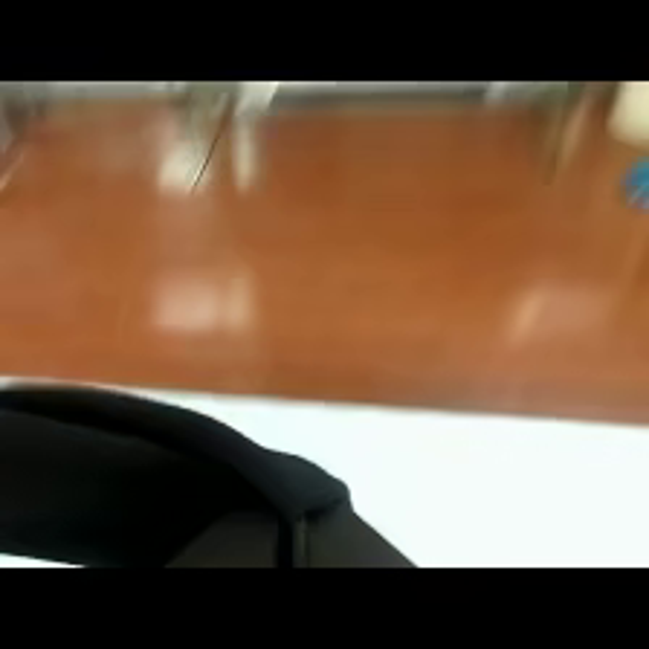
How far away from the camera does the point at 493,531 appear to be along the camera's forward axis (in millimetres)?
759

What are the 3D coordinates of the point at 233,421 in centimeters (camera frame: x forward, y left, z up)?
(89.7, 6.6, -8.2)

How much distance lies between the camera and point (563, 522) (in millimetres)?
760

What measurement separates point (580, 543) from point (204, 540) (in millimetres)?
713

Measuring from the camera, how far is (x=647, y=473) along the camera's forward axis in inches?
31.19

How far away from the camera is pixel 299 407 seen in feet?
2.957

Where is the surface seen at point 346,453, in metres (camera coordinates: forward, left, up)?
(0.848, -0.082, -0.119)

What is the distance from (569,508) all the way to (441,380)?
0.231m

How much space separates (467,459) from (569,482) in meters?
0.118

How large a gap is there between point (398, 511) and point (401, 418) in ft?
0.454

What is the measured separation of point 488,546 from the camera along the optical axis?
74.8cm

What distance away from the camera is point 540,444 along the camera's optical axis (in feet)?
2.730

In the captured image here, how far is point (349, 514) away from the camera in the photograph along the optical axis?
16.1 centimetres

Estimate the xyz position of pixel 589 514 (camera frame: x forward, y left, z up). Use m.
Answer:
(0.765, -0.353, -0.177)

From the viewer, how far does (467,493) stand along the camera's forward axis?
2.607ft

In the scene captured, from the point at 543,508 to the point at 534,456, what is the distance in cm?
7.2

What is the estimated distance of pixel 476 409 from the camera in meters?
0.874

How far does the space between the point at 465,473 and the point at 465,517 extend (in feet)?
0.198
